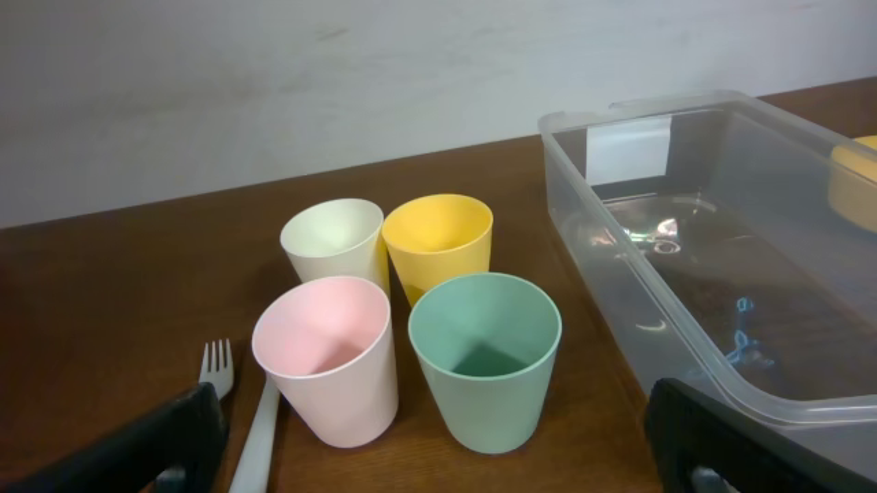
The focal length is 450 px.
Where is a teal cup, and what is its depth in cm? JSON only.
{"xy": [485, 317], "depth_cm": 26.8}
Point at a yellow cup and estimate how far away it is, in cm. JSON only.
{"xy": [440, 225], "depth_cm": 34.6}
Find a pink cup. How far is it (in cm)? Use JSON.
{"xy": [324, 329], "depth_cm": 28.3}
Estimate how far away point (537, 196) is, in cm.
48.7
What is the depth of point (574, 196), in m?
0.330
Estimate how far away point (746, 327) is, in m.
0.307
